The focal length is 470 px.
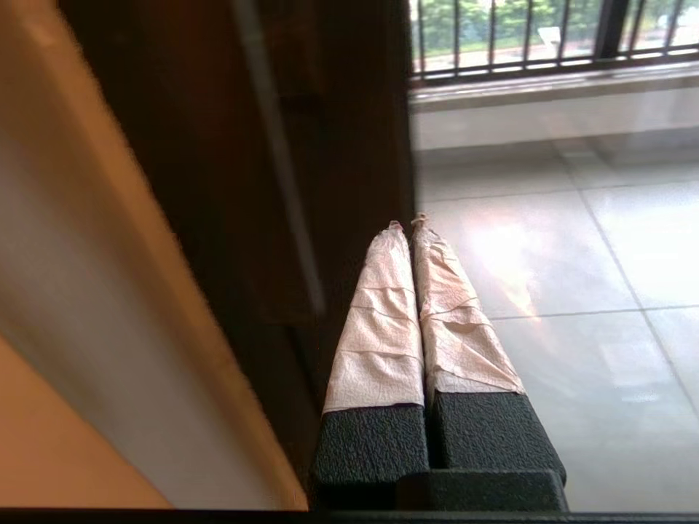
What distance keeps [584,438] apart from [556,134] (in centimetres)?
122.9

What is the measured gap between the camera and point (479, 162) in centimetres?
187.1

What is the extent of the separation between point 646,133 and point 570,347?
108.9 cm

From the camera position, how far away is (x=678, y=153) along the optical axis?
171.8 cm

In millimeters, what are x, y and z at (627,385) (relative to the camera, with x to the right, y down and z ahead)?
(692, 308, 1135)

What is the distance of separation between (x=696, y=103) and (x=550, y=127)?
532 mm

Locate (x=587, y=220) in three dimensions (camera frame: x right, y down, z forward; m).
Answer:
(0.808, -0.141, 1.562)

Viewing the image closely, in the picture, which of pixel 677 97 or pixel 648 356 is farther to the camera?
pixel 677 97

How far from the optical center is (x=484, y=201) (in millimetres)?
1709

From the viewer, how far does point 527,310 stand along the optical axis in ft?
4.41

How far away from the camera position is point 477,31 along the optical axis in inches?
67.79

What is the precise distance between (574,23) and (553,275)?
3.150 feet

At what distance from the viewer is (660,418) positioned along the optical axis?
1064 millimetres

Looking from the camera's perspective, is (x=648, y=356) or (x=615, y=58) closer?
(x=648, y=356)

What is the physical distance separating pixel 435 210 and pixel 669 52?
1.06 metres

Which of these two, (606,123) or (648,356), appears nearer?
(648,356)

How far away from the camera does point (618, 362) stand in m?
1.18

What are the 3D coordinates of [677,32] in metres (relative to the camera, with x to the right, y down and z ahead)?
(1.199, -0.840, 1.671)

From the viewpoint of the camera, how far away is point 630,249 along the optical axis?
1.45 meters

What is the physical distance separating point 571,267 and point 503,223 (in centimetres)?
28.6

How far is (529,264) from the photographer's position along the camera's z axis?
1.47 meters
